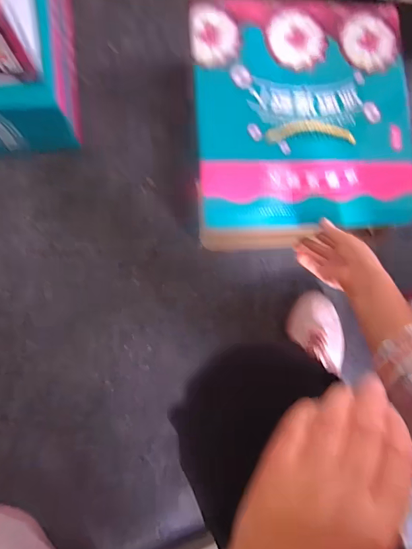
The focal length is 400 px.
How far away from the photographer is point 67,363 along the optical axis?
668mm

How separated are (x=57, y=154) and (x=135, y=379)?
406 mm

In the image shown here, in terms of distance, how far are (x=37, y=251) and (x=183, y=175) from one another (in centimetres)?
28.3

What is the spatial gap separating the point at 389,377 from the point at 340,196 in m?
0.317

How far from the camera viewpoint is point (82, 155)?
716 millimetres

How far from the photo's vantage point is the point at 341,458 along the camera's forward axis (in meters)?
0.198

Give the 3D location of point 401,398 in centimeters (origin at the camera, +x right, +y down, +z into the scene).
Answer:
(18.1, 11.5, 36.0)

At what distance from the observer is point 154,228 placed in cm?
71.6

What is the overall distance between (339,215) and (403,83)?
0.243 m

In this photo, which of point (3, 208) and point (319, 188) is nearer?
point (319, 188)

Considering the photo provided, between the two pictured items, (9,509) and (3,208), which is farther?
(3,208)

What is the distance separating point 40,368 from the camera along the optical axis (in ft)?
2.165

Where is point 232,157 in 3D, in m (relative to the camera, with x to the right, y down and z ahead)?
(0.039, -0.169, 0.593)

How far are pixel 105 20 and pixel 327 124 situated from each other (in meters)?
0.476

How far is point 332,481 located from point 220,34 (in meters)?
0.631

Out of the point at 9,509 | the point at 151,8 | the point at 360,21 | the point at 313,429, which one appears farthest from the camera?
the point at 151,8

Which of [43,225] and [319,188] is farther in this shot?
[43,225]

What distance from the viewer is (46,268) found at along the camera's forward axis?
2.276ft

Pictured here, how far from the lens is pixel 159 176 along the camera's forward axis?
0.729 m

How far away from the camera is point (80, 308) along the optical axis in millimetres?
684

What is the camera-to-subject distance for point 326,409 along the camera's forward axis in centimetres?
21.7

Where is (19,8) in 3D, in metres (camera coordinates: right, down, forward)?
(-0.240, -0.343, 0.552)

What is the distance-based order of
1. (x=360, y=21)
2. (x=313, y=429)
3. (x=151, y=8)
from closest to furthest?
(x=313, y=429), (x=360, y=21), (x=151, y=8)
